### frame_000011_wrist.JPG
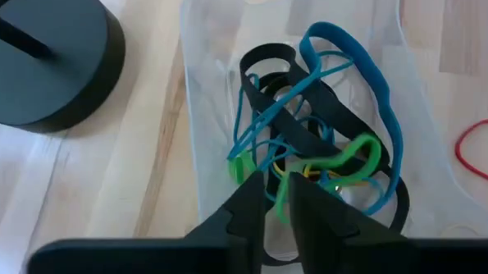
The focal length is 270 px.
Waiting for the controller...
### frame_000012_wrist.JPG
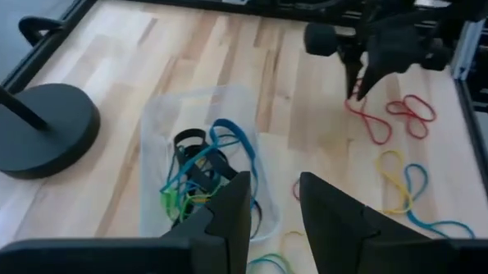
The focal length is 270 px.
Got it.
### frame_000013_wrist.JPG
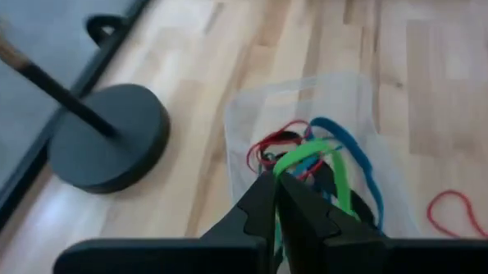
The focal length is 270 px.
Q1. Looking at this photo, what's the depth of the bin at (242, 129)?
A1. From the viewpoint of this photo, the bin at (242, 129) is 0.334 metres away.

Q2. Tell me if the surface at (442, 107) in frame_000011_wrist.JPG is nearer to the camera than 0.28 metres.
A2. Yes

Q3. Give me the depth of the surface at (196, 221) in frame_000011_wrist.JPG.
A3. The depth of the surface at (196, 221) in frame_000011_wrist.JPG is 0.215 metres.

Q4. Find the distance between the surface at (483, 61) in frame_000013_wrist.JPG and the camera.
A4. The range from the camera to the surface at (483, 61) in frame_000013_wrist.JPG is 0.314 metres.

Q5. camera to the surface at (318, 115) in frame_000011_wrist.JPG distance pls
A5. From the lens, the surface at (318, 115) in frame_000011_wrist.JPG is about 0.178 metres away.

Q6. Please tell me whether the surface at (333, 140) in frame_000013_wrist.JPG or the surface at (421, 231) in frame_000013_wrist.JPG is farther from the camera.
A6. Of the pair the surface at (333, 140) in frame_000013_wrist.JPG and the surface at (421, 231) in frame_000013_wrist.JPG, the one farther out is the surface at (333, 140) in frame_000013_wrist.JPG.

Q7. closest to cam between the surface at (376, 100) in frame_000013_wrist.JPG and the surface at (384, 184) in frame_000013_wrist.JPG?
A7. Looking at the surface at (376, 100) in frame_000013_wrist.JPG and the surface at (384, 184) in frame_000013_wrist.JPG, the camera sits closer to the surface at (384, 184) in frame_000013_wrist.JPG.

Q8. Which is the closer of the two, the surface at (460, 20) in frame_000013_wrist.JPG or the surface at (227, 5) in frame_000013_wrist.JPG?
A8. Of the surface at (227, 5) in frame_000013_wrist.JPG and the surface at (460, 20) in frame_000013_wrist.JPG, the one nearer the lens is the surface at (460, 20) in frame_000013_wrist.JPG.

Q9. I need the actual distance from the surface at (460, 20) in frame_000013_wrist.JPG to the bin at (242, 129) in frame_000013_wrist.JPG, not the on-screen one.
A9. The segment joining the surface at (460, 20) in frame_000013_wrist.JPG and the bin at (242, 129) in frame_000013_wrist.JPG has a length of 0.336 metres.

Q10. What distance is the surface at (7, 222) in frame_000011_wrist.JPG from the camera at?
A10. The camera is separated from the surface at (7, 222) in frame_000011_wrist.JPG by 0.247 metres.

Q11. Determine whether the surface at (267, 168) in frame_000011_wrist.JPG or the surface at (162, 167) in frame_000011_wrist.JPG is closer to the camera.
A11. Between the surface at (267, 168) in frame_000011_wrist.JPG and the surface at (162, 167) in frame_000011_wrist.JPG, the lens is nearest to the surface at (267, 168) in frame_000011_wrist.JPG.

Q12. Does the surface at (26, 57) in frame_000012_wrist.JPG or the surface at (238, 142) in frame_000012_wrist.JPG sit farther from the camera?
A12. Of the pair the surface at (26, 57) in frame_000012_wrist.JPG and the surface at (238, 142) in frame_000012_wrist.JPG, the one farther out is the surface at (26, 57) in frame_000012_wrist.JPG.

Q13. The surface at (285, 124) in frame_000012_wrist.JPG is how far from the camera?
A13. By my estimate, the surface at (285, 124) in frame_000012_wrist.JPG is 0.409 metres from the camera.

